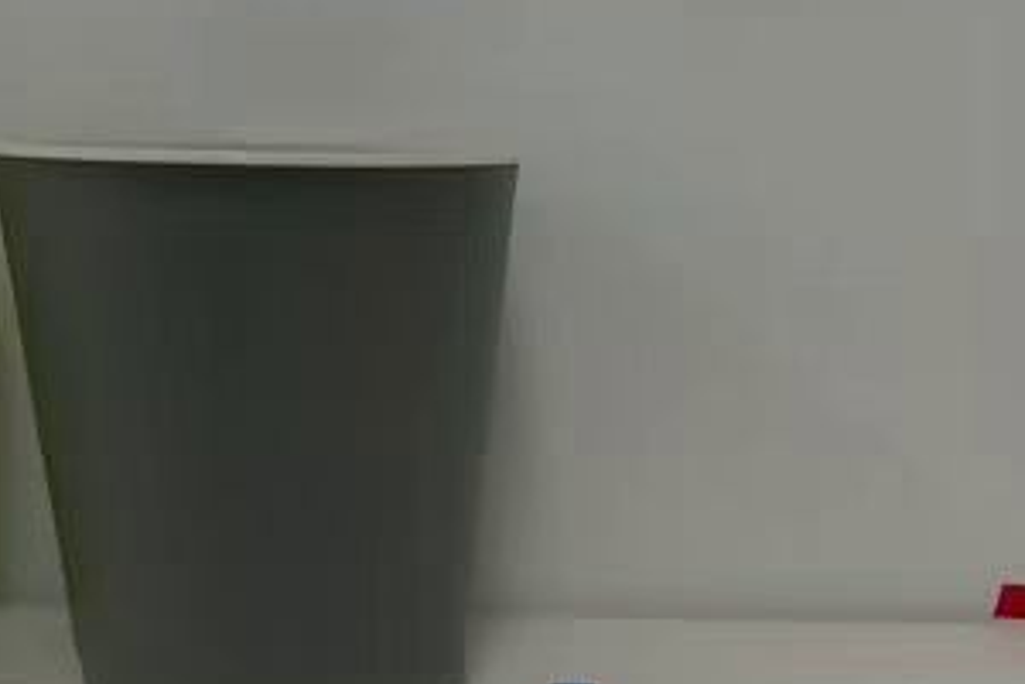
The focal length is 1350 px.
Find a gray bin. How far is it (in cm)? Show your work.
Location: (261, 442)
Edge pixels: (46, 456), (480, 466)
Size in the image = sqrt((480 - 46)^2 + (466 - 456)^2) = 434 px
Actual size ≈ 16.4 cm
Distance from the camera = focal length * actual size / size in the image = 1350 * 16.4 / 434 = 51.0 cm
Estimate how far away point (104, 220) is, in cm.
43.9
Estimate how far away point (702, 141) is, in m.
0.63
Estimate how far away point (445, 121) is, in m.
0.62
